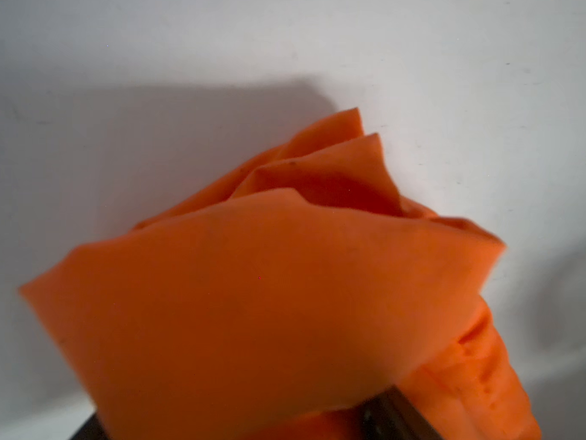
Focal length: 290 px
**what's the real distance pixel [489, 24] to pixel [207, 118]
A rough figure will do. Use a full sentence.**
distance from pixel [489, 24] to pixel [207, 118] is roughly 14 cm

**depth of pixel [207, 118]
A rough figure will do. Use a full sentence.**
Measured from the camera, pixel [207, 118] is 10 cm away.

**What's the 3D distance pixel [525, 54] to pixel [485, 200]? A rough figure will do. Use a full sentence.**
The distance separating pixel [525, 54] and pixel [485, 200] is roughly 7 cm.

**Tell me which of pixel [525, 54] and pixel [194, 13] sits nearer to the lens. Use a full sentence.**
From the camera's viewpoint, the closer of pixel [525, 54] and pixel [194, 13] is pixel [194, 13].

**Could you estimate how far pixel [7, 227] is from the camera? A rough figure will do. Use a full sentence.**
Along the camera's viewing axis, pixel [7, 227] is 8 cm out.

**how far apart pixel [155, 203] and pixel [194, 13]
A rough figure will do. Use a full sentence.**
The vector from pixel [155, 203] to pixel [194, 13] has a length of 6 cm.

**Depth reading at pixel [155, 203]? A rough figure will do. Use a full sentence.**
Seen from the camera, pixel [155, 203] lies at a depth of 9 cm.

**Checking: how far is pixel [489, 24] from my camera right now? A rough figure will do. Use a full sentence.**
The estimated depth of pixel [489, 24] from the camera is 15 cm.

